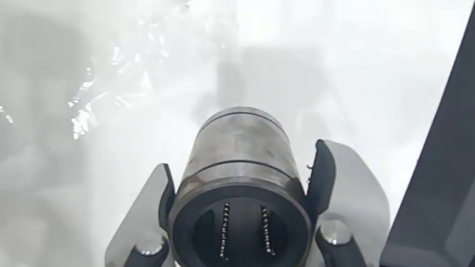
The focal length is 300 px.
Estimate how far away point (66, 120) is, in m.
0.22
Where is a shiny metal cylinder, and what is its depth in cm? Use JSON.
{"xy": [228, 241], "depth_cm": 10.9}
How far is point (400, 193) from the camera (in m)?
0.23
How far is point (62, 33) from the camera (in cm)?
19.8
